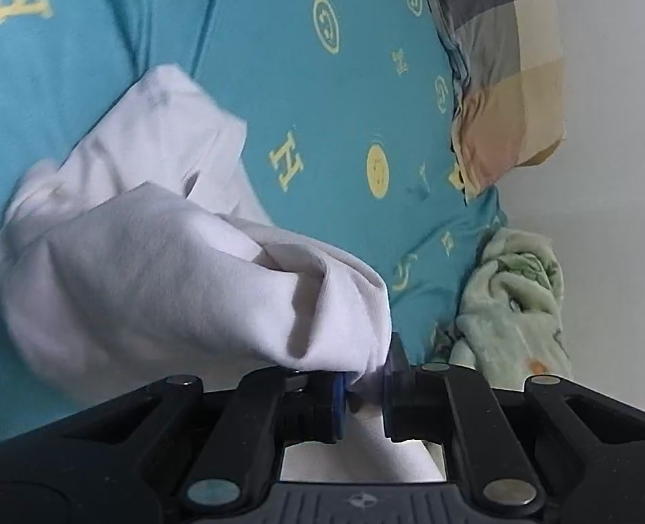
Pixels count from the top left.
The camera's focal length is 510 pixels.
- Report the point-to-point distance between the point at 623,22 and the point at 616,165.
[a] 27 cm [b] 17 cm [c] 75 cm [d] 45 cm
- d
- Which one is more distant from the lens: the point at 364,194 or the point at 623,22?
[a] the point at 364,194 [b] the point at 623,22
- b
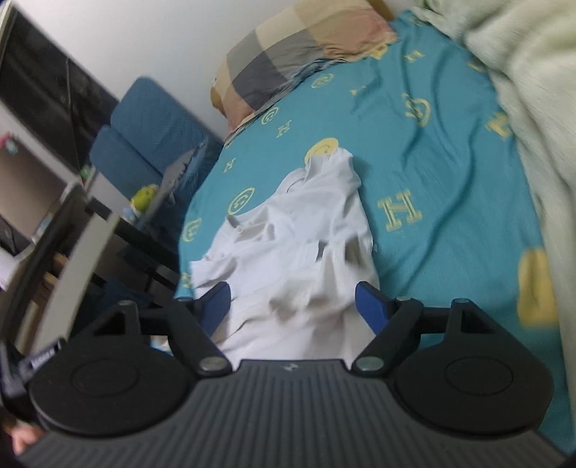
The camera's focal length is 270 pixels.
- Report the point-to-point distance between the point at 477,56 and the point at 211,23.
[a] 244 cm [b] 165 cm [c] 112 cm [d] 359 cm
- c
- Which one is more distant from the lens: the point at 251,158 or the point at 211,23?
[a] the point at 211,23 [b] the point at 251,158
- a
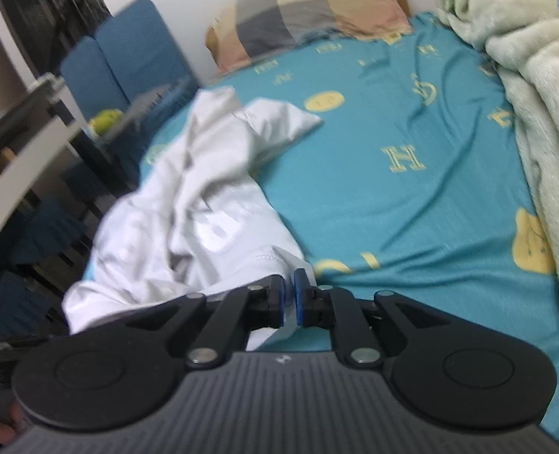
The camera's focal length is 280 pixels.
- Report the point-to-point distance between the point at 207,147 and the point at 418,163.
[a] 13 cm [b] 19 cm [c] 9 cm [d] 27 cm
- d
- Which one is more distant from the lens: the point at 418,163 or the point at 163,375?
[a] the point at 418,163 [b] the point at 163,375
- a
